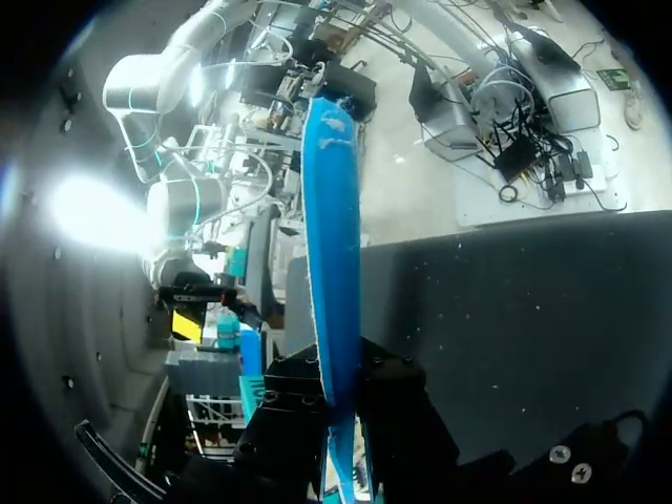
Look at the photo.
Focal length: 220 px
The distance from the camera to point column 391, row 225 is 140.5 centimeters.
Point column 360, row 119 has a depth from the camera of 186.3 centimeters.
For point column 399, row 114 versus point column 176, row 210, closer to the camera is point column 176, row 210.
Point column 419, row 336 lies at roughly 22.8 centimeters from the camera.
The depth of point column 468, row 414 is 14.9 centimeters.
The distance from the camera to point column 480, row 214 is 77.5 centimeters.
